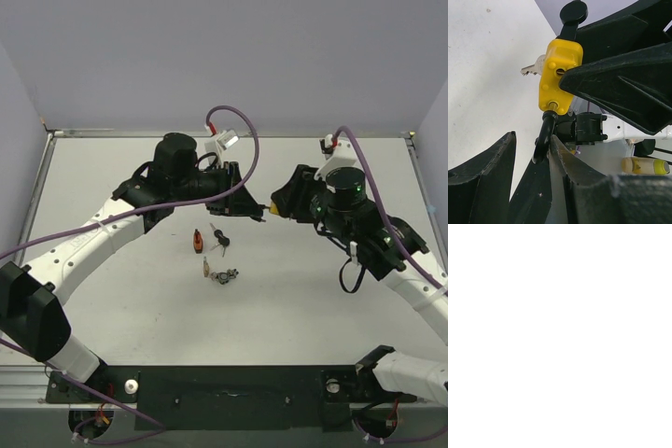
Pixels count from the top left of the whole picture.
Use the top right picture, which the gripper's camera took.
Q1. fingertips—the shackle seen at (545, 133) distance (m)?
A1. roughly 0.014 m

